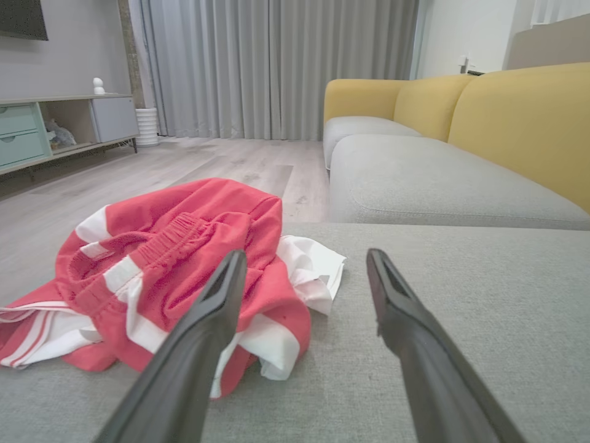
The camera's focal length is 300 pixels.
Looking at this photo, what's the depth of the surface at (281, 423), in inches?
6.8
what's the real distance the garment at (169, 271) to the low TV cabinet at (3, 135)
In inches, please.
81.3
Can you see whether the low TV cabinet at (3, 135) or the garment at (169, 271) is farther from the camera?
low TV cabinet
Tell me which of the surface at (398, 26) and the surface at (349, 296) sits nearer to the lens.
surface at (349, 296)
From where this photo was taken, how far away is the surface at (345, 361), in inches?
8.2
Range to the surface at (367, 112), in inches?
107.5
